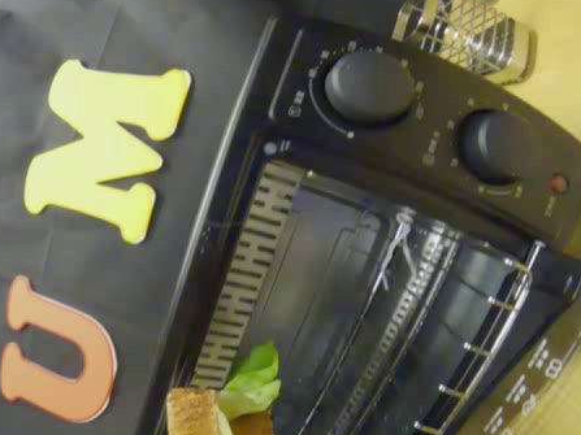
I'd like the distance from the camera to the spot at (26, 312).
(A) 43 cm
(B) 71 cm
(B) 71 cm
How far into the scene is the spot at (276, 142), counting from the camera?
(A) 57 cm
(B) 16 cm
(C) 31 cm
(B) 16 cm
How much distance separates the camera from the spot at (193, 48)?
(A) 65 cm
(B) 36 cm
(A) 65 cm
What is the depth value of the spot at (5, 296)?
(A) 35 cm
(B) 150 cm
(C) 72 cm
(C) 72 cm
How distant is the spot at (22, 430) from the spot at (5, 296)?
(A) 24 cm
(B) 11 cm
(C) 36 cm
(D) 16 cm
(C) 36 cm
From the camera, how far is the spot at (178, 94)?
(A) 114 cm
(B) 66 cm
(B) 66 cm
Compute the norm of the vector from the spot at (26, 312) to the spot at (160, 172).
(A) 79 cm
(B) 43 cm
(B) 43 cm
